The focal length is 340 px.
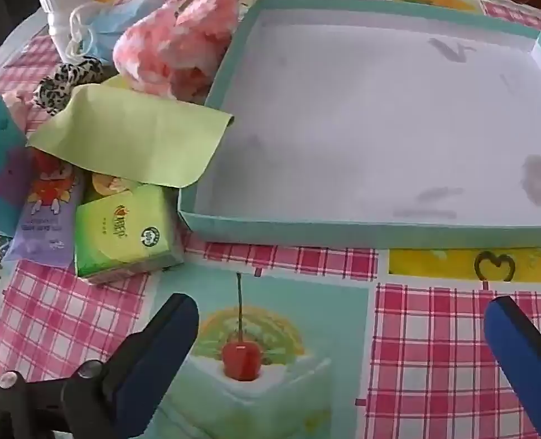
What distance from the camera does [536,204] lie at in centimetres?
17.1

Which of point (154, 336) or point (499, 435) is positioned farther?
point (499, 435)

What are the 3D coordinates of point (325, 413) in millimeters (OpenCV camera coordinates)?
(21, 90, 139)

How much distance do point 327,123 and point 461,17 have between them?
0.623ft

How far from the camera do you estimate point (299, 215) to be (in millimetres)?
190

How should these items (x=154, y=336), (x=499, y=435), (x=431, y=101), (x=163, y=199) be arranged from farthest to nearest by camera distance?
(x=431, y=101) > (x=163, y=199) > (x=499, y=435) > (x=154, y=336)

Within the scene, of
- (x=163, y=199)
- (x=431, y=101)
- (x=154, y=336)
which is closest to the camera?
(x=154, y=336)

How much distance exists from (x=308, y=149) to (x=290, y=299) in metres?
0.095

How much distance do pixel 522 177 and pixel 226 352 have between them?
21.1 cm

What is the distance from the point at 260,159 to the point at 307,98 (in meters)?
0.063

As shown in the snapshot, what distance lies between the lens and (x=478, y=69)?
0.237 metres

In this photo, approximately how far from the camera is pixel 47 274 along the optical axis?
7.73 inches

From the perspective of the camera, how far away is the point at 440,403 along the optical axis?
131 millimetres

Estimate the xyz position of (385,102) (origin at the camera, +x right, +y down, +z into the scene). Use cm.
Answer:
(8.0, -8.4, 22.5)

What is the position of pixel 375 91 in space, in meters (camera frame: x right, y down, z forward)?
(0.076, -0.095, 0.232)

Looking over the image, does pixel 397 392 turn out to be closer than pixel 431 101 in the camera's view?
Yes

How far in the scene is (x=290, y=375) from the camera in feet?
0.496

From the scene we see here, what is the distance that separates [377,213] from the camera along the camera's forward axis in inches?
7.26

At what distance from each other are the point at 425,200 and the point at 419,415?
0.394ft

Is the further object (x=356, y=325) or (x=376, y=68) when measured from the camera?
(x=376, y=68)

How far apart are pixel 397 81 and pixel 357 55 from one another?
45 mm

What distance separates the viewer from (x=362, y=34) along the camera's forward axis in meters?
0.271

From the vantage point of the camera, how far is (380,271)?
0.171 metres
